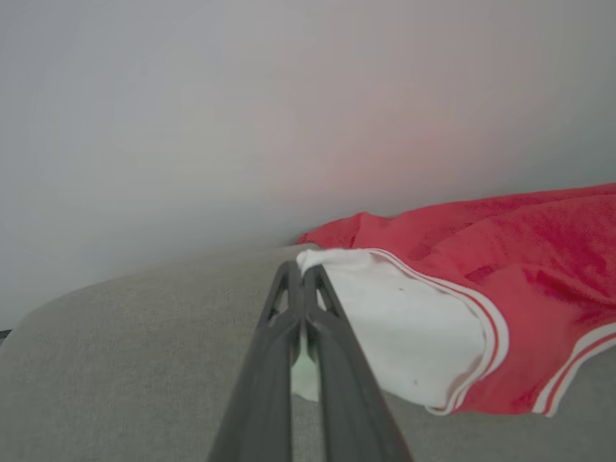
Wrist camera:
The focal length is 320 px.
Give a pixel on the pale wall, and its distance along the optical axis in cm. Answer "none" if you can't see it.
215,128, 30 centimeters
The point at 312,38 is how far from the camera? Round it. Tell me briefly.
25 centimeters from the camera.
